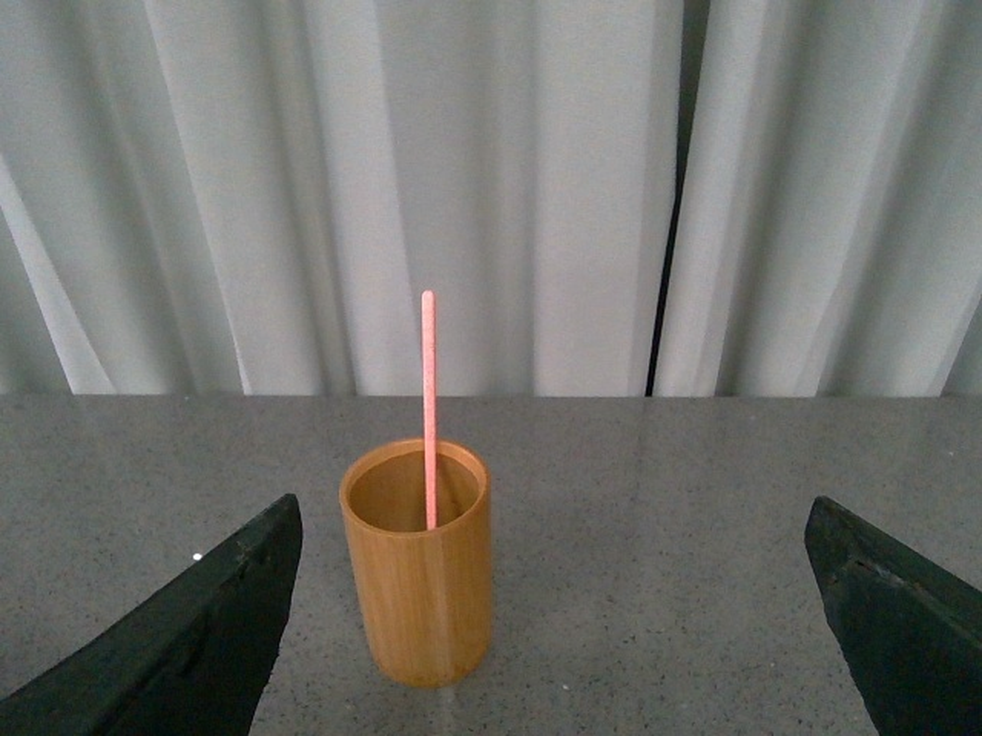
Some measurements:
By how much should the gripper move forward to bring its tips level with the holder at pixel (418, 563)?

0.143 m ahead.

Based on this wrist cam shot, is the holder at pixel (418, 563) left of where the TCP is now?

Yes

